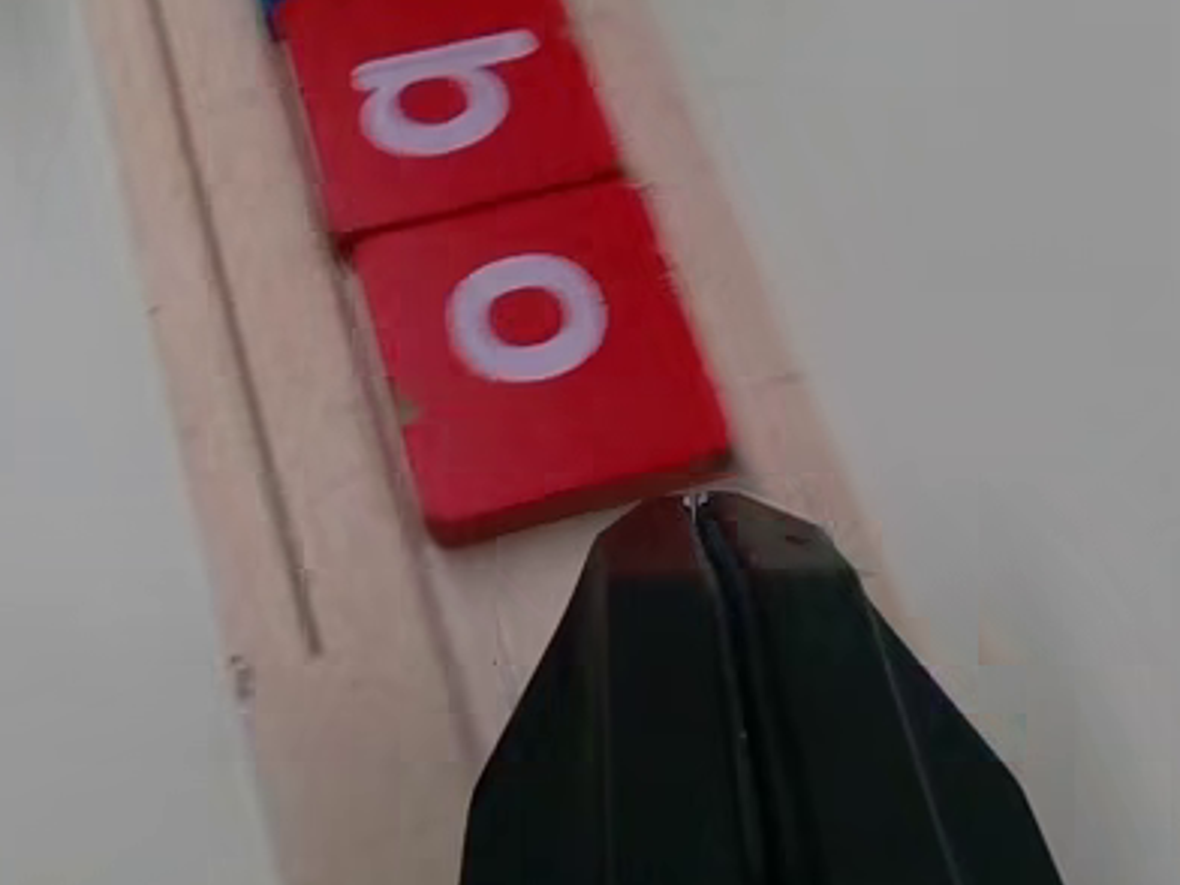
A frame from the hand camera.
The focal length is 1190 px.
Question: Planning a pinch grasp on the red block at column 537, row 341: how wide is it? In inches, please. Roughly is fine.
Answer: About 1 in, judging by the image.

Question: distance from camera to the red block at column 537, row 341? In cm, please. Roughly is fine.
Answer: It's roughly 11 cm from the lens.

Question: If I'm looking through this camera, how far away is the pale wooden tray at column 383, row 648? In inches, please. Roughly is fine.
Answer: It's roughly 4 in from the lens.

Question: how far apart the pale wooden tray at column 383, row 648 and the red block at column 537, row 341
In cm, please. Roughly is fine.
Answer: Straight line: 3 cm.

